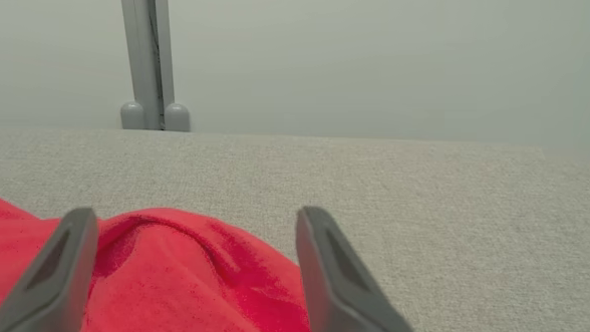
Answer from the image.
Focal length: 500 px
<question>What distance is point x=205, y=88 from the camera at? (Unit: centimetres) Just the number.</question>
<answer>75.9</answer>
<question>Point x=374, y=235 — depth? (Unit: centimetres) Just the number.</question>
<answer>34.1</answer>
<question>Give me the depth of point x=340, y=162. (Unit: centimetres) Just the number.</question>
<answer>42.3</answer>
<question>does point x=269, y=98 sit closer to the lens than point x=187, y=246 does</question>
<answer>no</answer>
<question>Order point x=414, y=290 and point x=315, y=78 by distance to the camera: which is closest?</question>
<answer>point x=414, y=290</answer>
